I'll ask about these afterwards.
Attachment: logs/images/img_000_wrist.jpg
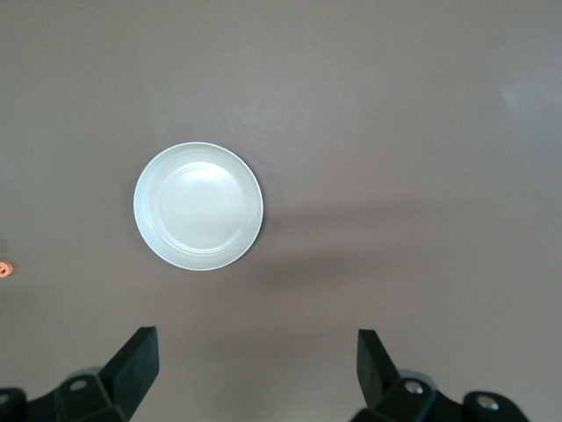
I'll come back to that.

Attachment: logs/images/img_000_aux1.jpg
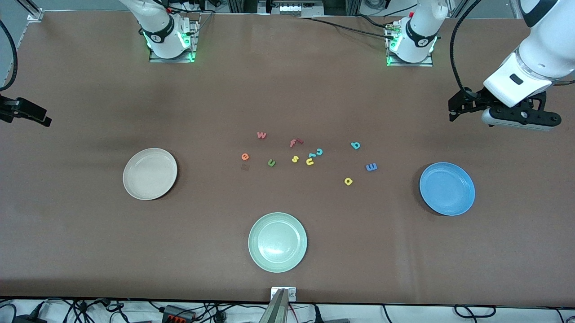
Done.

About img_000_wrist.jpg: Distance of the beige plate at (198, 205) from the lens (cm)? Approx. 53.7 cm.
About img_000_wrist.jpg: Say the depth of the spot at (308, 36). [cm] Approx. 50.3 cm.
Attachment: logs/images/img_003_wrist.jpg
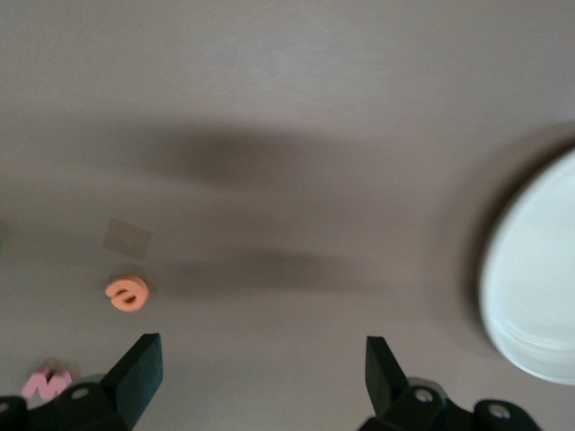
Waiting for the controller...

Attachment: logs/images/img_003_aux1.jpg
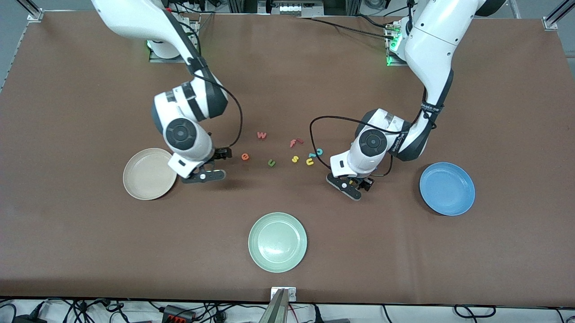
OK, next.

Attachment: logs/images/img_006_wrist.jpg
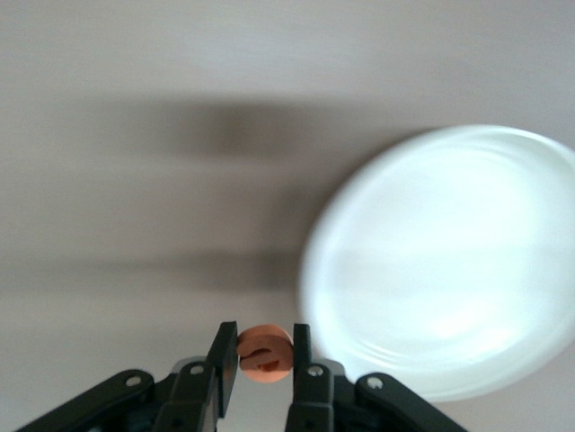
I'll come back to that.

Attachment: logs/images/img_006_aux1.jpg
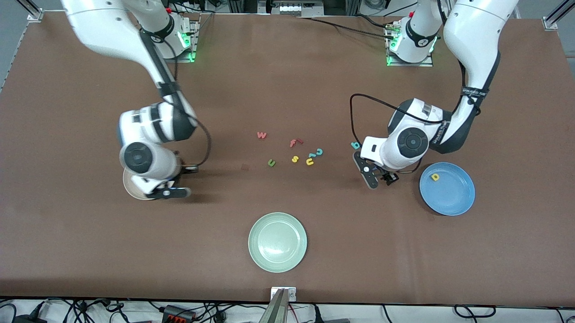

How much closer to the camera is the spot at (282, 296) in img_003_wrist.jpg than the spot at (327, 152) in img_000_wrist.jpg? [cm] 27.1 cm.
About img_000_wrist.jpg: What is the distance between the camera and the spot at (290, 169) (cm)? Approx. 53.2 cm.
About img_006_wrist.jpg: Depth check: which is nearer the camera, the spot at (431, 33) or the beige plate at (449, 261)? The spot at (431, 33).
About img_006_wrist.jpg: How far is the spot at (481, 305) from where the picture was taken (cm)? Approx. 25.3 cm.
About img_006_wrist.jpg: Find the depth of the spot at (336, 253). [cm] Approx. 22.5 cm.
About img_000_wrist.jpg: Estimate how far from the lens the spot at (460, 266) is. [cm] Approx. 55.3 cm.
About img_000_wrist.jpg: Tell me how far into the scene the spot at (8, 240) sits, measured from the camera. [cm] Approx. 55.0 cm.
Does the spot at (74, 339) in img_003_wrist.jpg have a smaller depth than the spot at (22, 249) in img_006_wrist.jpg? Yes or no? No.
